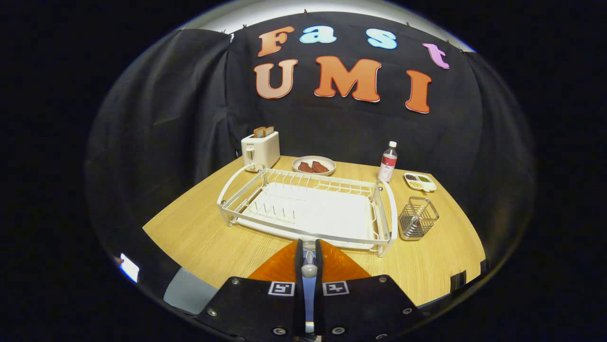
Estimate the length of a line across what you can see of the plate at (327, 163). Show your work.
Actual span ≈ 19.3 cm
Edge pixels: (293, 162), (335, 167)
Apparent span = √((335 - 293)² + (167 - 162)²) = 42 px
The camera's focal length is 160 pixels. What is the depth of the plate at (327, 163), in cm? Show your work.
Distance = focal length × actual span / apparent span = 160 × 19.3 / 42 = 73.5 cm
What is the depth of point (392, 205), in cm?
26.4
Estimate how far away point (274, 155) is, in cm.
69.6
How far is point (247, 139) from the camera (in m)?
0.577
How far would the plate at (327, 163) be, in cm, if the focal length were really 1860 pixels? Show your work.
Distance = focal length × actual span / apparent span = 1860 × 19.3 / 42 = 854.7 cm
